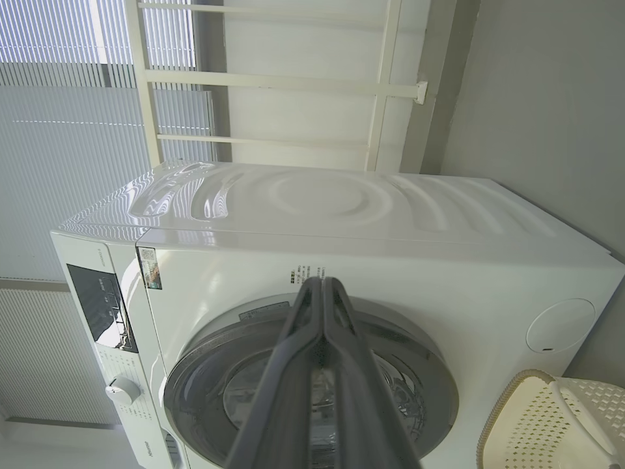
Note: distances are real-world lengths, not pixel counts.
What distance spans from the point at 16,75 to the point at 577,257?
1.917 metres

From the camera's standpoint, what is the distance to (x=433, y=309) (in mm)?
453

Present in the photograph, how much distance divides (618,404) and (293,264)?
0.462 meters

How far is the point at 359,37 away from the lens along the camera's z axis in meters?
1.158

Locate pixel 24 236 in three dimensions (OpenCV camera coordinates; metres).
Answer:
(-1.404, 0.010, 1.522)

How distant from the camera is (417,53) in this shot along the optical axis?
47.00 inches

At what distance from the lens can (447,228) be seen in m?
0.514

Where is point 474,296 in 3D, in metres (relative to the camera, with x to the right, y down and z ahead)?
(0.230, 0.089, 0.448)

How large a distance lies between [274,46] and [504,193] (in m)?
0.927

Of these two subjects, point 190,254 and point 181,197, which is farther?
point 181,197

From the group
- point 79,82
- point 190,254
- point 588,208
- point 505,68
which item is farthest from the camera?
point 79,82

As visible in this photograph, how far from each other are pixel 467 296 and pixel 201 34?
1240 millimetres

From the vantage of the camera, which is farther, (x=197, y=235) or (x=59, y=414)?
(x=59, y=414)

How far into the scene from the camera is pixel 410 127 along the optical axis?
1.169 m

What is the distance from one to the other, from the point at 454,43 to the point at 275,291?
99.1 cm

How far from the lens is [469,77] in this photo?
906mm

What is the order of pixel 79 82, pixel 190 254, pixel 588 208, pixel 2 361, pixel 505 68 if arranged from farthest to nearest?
pixel 2 361 → pixel 79 82 → pixel 505 68 → pixel 588 208 → pixel 190 254

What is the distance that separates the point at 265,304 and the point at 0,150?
1653 mm

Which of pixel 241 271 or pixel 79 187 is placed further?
pixel 79 187

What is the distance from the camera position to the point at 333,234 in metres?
0.474

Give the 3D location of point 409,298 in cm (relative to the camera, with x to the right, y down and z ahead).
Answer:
(13.5, 9.0, 44.3)

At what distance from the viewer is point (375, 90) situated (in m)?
1.182

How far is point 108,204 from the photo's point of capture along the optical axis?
1.723 ft
